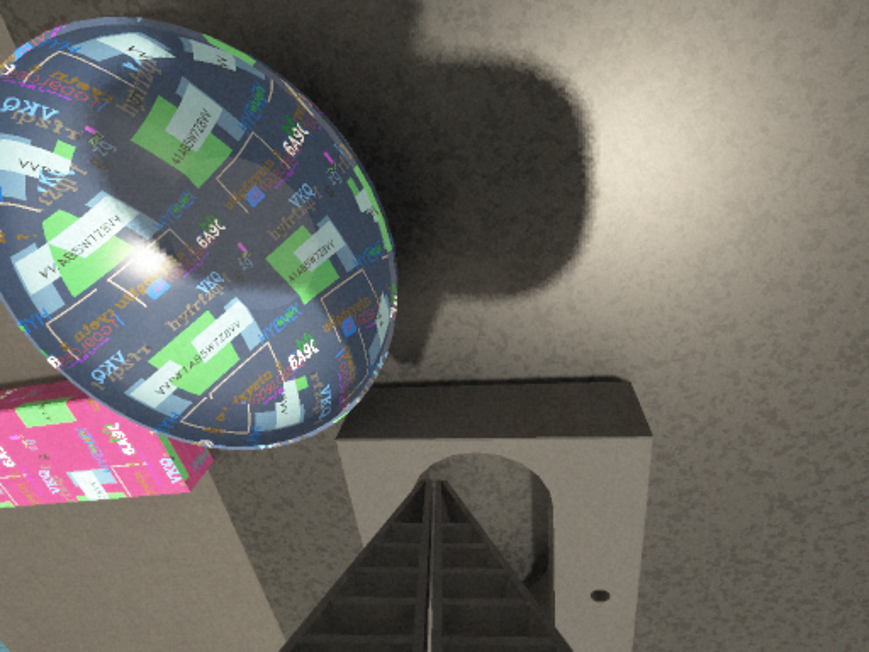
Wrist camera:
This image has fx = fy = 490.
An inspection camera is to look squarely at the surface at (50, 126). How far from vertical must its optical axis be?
54°
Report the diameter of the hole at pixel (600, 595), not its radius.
0.7 cm
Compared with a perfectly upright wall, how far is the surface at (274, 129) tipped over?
54°
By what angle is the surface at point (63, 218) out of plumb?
43°
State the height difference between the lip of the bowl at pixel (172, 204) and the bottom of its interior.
3.8 cm
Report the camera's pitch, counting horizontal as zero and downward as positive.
62°
